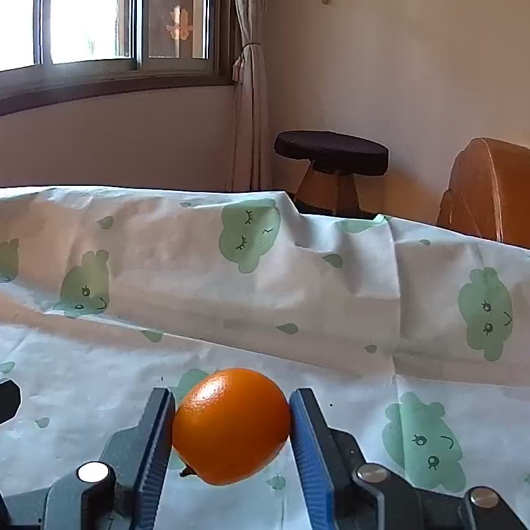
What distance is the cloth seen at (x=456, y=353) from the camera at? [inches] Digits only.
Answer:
8.5
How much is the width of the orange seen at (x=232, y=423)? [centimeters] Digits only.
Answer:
3.6
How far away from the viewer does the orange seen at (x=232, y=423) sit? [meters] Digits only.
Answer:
0.106
